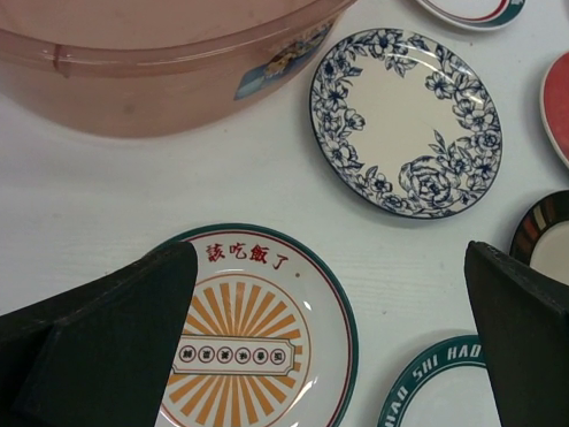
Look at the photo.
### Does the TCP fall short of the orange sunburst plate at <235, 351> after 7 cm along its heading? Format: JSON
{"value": false}

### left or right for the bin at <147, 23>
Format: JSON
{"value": "left"}

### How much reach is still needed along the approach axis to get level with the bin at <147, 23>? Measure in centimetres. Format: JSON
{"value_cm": 31.6}

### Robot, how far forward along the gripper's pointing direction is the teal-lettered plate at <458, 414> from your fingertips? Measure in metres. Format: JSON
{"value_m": 0.022}

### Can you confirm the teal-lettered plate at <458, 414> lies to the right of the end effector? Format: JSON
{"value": true}

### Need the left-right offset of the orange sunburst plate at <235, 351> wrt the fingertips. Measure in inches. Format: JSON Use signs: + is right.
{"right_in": -3.3}

